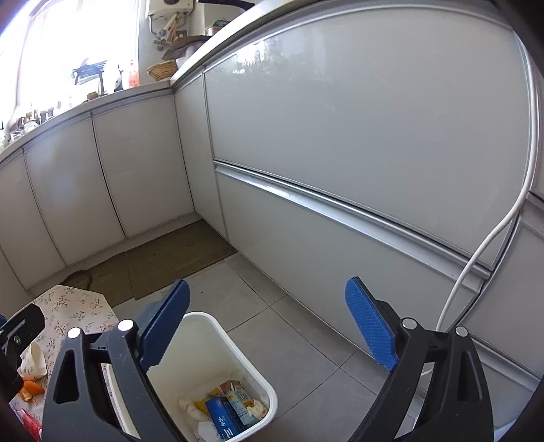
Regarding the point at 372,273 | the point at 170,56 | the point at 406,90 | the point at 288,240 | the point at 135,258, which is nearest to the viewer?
the point at 406,90

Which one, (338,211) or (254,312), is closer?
(338,211)

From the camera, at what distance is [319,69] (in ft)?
0.772

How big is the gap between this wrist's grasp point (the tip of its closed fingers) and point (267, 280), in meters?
0.618

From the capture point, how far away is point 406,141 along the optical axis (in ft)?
0.622

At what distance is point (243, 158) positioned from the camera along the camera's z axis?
1.608ft

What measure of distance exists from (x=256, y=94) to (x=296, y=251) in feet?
1.128

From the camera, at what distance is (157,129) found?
0.780m

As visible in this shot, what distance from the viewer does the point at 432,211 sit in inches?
7.52

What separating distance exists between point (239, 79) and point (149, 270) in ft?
2.627

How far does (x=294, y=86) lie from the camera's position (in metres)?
0.283

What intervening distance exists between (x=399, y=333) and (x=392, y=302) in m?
0.274

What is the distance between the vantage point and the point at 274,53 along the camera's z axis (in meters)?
0.278

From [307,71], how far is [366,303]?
0.315m

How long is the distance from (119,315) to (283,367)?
601mm

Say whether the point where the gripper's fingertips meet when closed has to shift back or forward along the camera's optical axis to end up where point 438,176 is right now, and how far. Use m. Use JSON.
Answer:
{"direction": "forward", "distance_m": 0.042}

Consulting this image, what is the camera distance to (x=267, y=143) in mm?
395

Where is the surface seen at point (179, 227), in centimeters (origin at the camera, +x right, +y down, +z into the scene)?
(-47.2, 1.2, 105.4)

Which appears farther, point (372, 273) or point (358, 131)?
point (372, 273)

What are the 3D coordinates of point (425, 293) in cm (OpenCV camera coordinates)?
(22.1, 9.6, 22.3)

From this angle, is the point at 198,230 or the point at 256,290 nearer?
the point at 256,290

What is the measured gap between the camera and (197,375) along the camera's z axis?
358mm

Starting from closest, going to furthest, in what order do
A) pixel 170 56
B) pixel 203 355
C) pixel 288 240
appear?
pixel 203 355, pixel 288 240, pixel 170 56

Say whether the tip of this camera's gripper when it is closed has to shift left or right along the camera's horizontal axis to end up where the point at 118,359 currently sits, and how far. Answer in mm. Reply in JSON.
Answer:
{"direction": "left", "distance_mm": 50}

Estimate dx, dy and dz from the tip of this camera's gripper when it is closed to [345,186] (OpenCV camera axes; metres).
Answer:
(0.113, -0.093, 0.159)

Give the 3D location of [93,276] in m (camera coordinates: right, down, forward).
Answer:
(-0.856, 0.255, 0.741)

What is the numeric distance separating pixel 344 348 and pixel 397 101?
56.0cm
